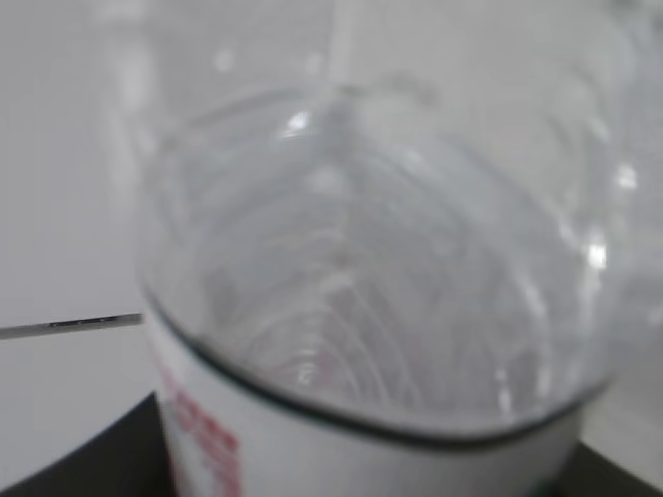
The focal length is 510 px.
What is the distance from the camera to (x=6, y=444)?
322 millimetres

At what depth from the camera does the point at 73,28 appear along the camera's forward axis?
32.0 cm

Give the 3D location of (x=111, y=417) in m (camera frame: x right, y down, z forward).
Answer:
(-0.145, 0.123, 0.338)

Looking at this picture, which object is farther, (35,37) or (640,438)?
(35,37)

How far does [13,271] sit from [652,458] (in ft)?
1.148

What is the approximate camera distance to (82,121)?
1.068 feet

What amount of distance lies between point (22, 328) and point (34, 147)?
0.115 metres

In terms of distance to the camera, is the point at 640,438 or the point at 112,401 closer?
the point at 640,438

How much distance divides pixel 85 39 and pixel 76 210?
105 millimetres

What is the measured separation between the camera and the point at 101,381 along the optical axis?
338mm

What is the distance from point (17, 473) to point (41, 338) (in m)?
0.087

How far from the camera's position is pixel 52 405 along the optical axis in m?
0.329

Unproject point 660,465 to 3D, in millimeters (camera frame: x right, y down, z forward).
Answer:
(128, 91, 199)

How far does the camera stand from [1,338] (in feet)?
1.056

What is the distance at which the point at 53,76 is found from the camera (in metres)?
0.320

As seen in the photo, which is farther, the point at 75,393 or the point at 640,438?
the point at 75,393

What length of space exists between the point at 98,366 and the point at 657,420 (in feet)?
1.021

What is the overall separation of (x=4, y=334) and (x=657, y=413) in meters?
0.354

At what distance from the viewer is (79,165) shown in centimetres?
32.7

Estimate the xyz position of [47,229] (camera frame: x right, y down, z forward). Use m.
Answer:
(-0.179, -0.001, 0.324)

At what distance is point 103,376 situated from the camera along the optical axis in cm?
33.8
